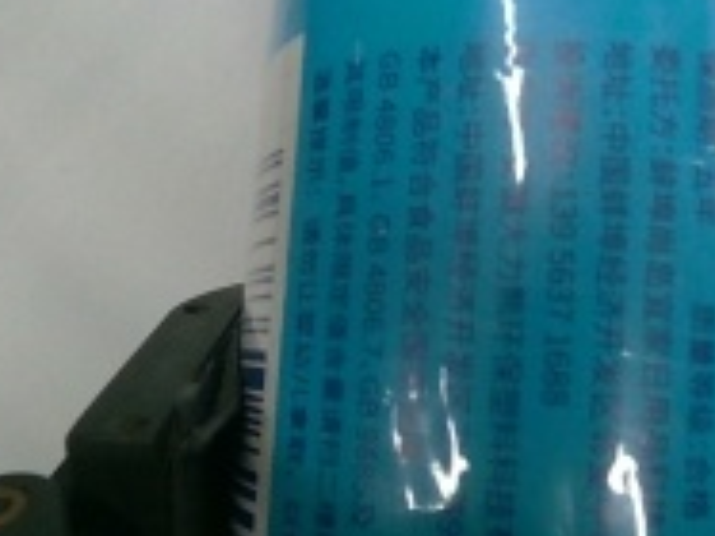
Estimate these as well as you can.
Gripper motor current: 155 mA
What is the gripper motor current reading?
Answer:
The gripper motor current is 155 mA.
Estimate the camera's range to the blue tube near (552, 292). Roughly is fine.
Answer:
Looks like 60mm.
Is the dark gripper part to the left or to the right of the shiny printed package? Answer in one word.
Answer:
Left
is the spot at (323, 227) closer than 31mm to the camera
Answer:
no
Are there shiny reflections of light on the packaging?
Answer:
Yes, there are bright reflections on its surface.
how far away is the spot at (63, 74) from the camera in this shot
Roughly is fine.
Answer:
Estimated at 146mm.
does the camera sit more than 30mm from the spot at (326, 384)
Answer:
yes
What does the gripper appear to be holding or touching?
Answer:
A blue package with printed text
